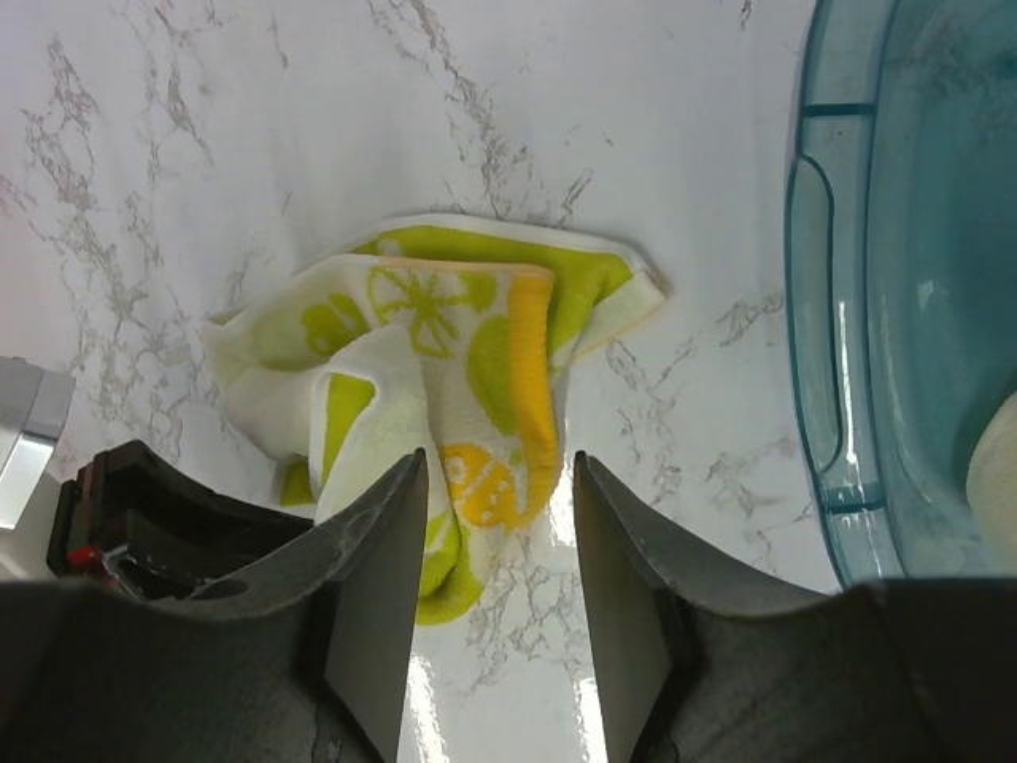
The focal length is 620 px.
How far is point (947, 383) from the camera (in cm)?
21.7
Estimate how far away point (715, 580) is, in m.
0.076
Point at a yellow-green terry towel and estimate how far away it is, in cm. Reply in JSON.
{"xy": [425, 337], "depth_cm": 27.7}
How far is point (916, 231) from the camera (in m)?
0.210
